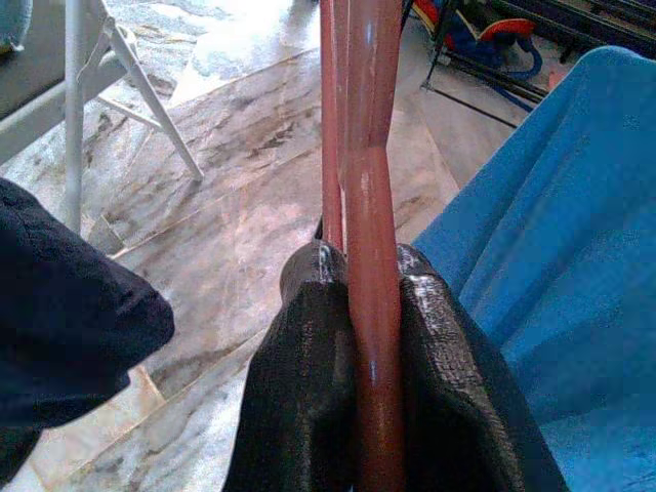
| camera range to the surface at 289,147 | 38.4 in |
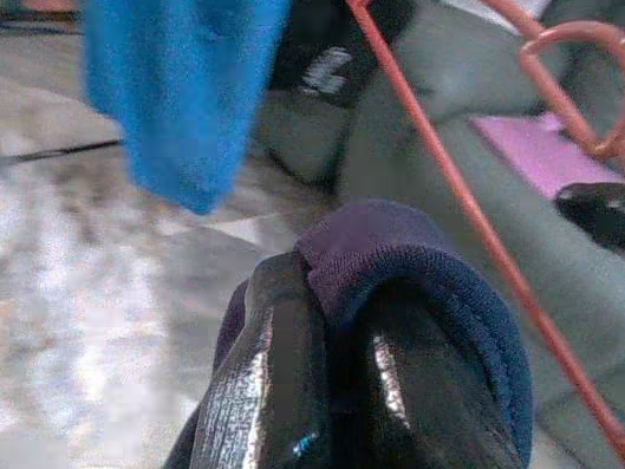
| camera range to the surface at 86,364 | 33.1 in |
